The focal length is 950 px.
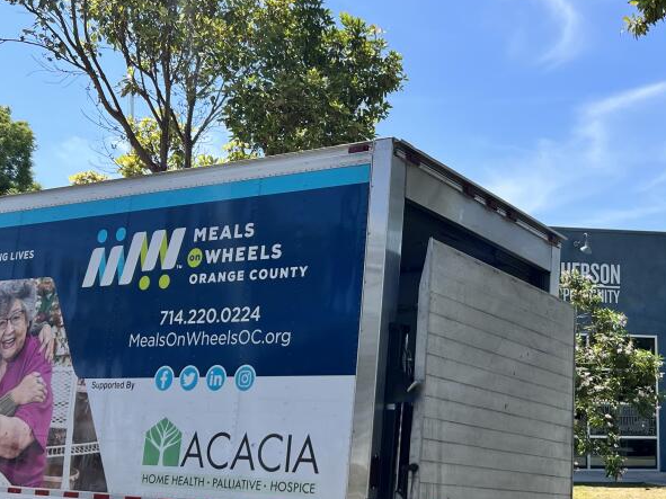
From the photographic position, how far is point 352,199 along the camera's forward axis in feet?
21.2

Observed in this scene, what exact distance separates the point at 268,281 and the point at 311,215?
56 cm

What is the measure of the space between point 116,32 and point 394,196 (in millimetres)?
8915

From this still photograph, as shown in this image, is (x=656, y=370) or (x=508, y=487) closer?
(x=508, y=487)

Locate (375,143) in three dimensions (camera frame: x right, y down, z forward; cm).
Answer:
(29, -70, 641)

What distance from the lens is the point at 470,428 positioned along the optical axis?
255 inches

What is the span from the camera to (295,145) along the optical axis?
45.5 feet

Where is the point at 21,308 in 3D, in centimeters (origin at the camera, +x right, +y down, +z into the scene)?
(-263, 51, 837)

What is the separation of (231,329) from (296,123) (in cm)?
741

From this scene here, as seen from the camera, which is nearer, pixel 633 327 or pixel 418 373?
pixel 418 373

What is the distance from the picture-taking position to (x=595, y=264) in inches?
907

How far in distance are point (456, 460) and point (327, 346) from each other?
3.81ft

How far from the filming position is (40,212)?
28.0 feet

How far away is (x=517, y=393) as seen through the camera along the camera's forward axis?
23.0 feet

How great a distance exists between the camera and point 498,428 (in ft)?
22.2

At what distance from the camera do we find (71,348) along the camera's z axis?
7.86m

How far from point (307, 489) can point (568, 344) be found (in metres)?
2.83

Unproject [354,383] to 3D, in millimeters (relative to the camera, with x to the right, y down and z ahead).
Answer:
(141, 860, 6064)

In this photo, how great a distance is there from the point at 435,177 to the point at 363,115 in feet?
25.6

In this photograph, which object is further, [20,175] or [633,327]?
[20,175]

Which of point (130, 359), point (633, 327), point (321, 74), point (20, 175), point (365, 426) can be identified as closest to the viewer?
point (365, 426)

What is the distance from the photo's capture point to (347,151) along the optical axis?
6555mm

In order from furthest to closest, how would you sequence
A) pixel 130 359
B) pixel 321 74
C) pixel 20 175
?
pixel 20 175
pixel 321 74
pixel 130 359
